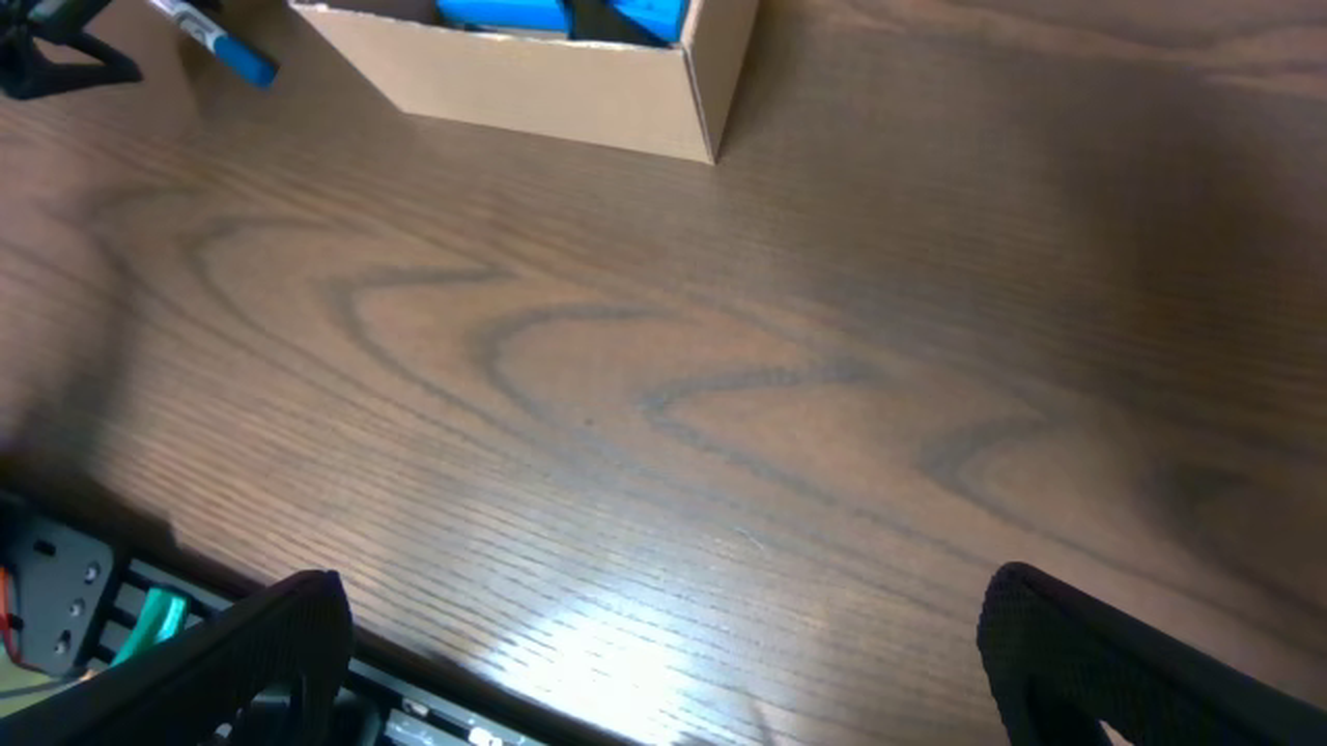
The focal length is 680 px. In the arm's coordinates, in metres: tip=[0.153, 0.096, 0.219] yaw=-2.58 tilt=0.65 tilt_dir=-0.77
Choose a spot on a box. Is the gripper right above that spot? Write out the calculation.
Box: pixel (629, 96)
Going straight down, the gripper lands at: (747, 539)
Error right in the picture ≈ -0.045 m
Error up in the picture ≈ 0.196 m
Picture right, in the arm's axes = (cos(yaw), sin(yaw)) = (cos(-2.58), sin(-2.58)) = (-0.846, -0.533)
Picture up, in the arm's axes = (-sin(yaw), cos(yaw)) = (0.533, -0.846)
Move = error right · picture right + error up · picture up = -0.045 · (-0.846, -0.533) + 0.196 · (0.533, -0.846) = (0.143, -0.142) m
New position = tip + move = (0.153, 0.096) + (0.143, -0.142) = (0.296, -0.046) m
Distance to move = √(0.143² + (-0.142)²) = 0.202 m
Lined up (within 0.02 m)? 0.202 ≥ 0.02, so no
